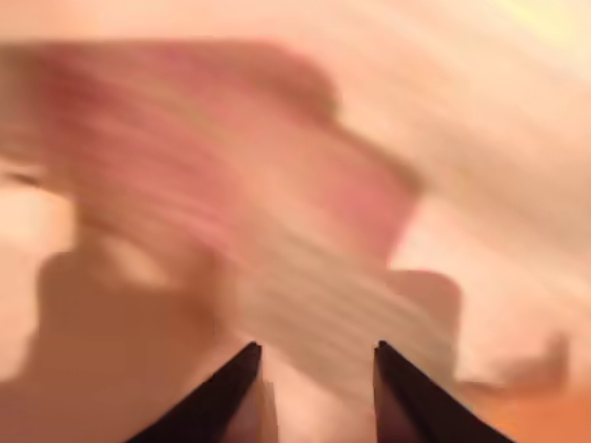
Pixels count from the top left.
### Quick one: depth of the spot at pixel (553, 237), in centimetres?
19.4

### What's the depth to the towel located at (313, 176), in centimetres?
18.7

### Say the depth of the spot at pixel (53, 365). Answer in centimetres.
17.0

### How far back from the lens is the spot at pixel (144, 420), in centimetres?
17.0

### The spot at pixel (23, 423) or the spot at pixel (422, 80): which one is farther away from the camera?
spot at pixel (422, 80)

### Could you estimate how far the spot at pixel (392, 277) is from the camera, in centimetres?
18.5

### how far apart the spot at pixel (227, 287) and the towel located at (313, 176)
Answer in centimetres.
4.2

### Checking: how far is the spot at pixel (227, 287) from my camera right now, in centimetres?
17.8

